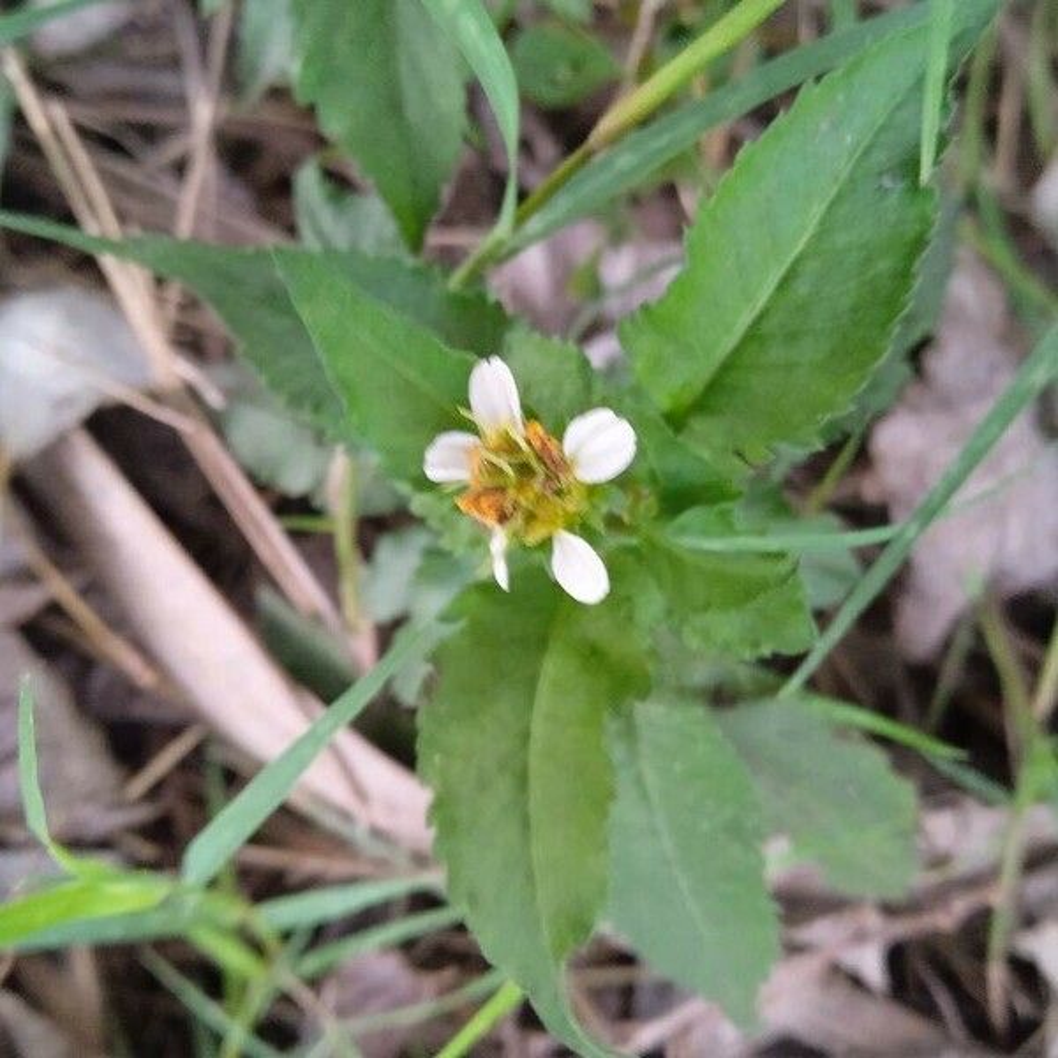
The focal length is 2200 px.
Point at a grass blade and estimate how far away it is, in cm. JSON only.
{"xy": [288, 769], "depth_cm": 18.0}
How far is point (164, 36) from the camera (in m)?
0.244
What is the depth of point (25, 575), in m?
0.232
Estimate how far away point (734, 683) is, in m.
0.224
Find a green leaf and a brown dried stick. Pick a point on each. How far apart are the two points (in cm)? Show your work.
Green leaf: pixel (529, 773), depth ≈ 17.5 cm
Brown dried stick: pixel (212, 639), depth ≈ 23.1 cm
Gap across the image ≈ 3.4 cm
Depth gap = 23.1 − 17.5 = 5.6 cm
Straight-line distance = √(gap across the image² + depth gap²) = √(3.4² + 5.6²) = 6.6 cm
